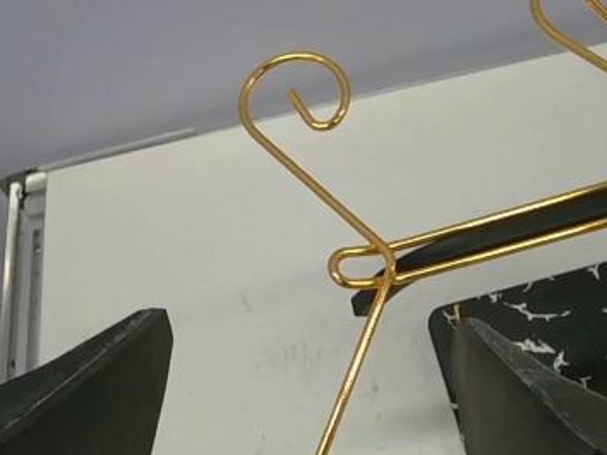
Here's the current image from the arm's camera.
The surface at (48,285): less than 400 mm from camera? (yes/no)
No.
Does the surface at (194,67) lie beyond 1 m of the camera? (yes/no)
No.
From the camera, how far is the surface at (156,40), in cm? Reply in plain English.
The surface at (156,40) appears at a camera distance of 58.1 cm.
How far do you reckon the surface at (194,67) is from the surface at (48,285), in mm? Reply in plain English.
distance from the surface at (194,67) to the surface at (48,285) is roughly 241 mm
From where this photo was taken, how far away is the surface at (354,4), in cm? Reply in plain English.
The surface at (354,4) lies at roughly 57.5 cm from the camera.
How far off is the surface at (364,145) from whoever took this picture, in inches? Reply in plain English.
The surface at (364,145) has a depth from the camera of 24.8 in.
